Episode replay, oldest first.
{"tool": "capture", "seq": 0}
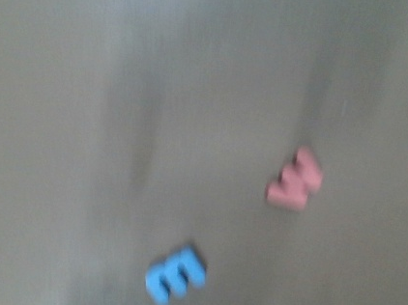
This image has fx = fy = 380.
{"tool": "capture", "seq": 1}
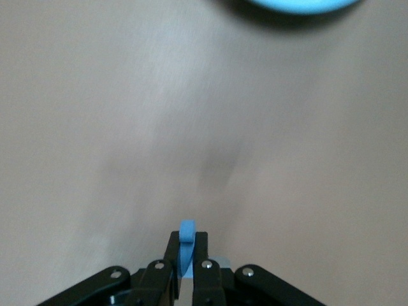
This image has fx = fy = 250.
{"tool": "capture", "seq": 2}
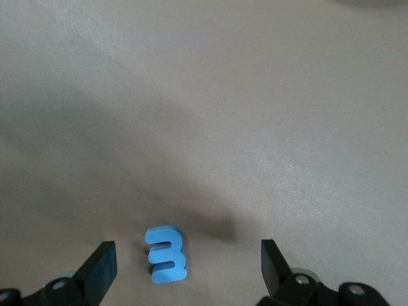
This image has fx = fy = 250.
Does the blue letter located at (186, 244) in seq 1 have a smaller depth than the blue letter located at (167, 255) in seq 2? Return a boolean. true
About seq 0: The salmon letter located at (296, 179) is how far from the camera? 231 mm
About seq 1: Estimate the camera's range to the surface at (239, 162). 219 mm
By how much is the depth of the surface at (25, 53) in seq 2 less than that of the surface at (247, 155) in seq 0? 71 mm
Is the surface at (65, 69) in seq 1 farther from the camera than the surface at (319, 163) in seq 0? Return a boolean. false
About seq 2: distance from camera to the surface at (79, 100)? 167 mm
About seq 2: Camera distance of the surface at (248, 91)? 172 mm
